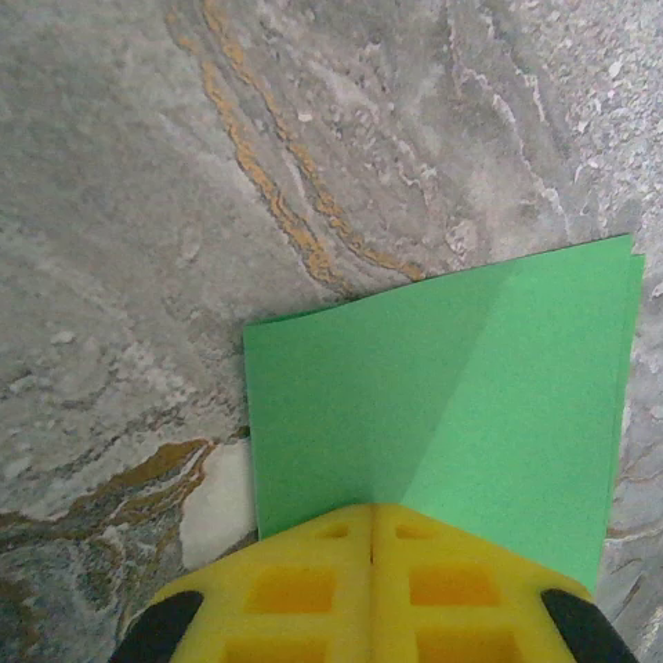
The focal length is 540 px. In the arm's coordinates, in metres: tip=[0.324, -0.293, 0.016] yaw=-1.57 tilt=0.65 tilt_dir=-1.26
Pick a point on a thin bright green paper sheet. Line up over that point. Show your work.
Thin bright green paper sheet: pixel (456, 397)
Where the gripper would land: (363, 532)
Gap right in the picture ~ 0.019 m
Gap up in the picture ~ 0.022 m
Picture right, in the arm's axes = (cos(yaw), sin(yaw)) = (cos(-1.57), sin(-1.57)) = (0.001, -1.000)
Picture up, in the arm's axes = (-sin(yaw), cos(yaw)) = (1.000, 0.001)
Move = gap right * picture right + gap up * picture up = 0.019 * (0.001, -1.000) + 0.022 * (1.000, 0.001) = (0.022, -0.019) m
Goal = tip + move = (0.324, -0.293) + (0.022, -0.019) = (0.346, -0.312) m
Length of the move = sqrt(0.022**2 + (-0.019)**2) = 0.029 m
Already lined up (within 0.02 m)? 0.029 >= 0.02, so no
